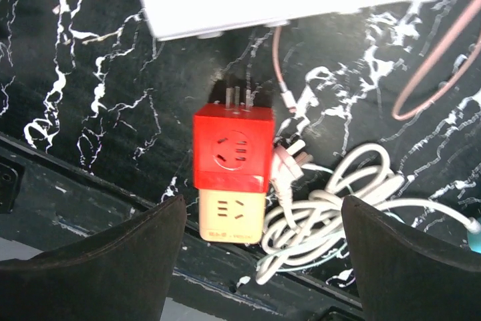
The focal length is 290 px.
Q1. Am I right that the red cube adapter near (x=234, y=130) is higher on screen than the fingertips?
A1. yes

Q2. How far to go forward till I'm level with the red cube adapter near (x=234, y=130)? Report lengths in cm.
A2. 7.4

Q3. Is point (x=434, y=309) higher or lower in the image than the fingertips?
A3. lower

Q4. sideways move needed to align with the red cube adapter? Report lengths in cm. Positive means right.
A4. -2.1

